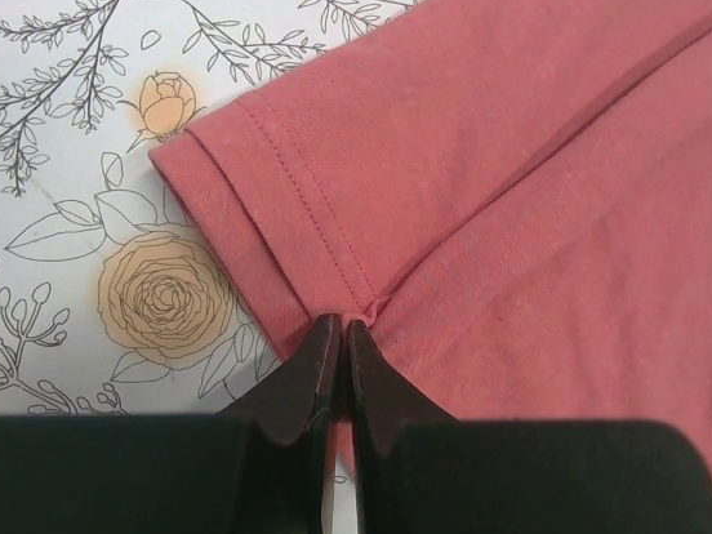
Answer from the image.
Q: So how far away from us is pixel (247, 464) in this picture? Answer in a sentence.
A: Measured from the camera, pixel (247, 464) is 0.034 m away.
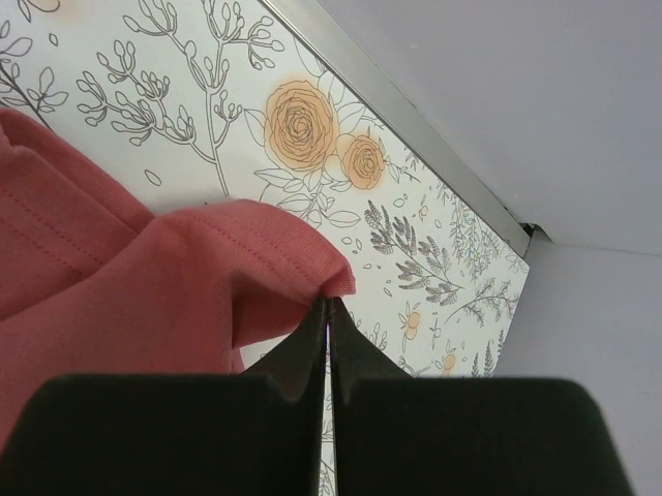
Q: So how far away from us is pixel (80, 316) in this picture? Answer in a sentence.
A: Measured from the camera, pixel (80, 316) is 0.126 m away.
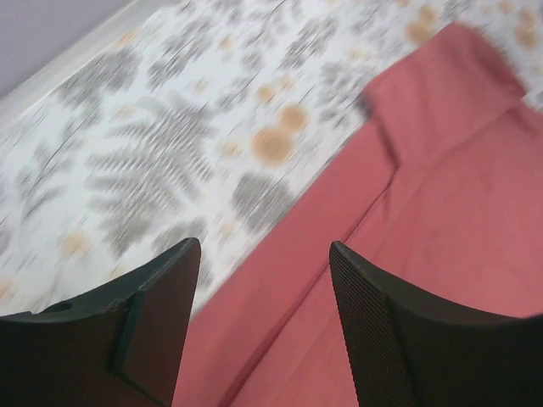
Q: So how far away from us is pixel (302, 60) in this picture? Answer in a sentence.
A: Measured from the camera, pixel (302, 60) is 0.364 m away.
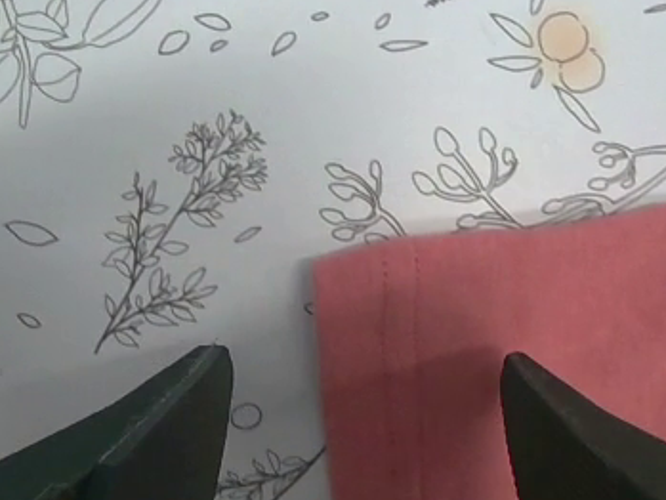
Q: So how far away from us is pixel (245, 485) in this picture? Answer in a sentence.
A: Measured from the camera, pixel (245, 485) is 0.157 m away.
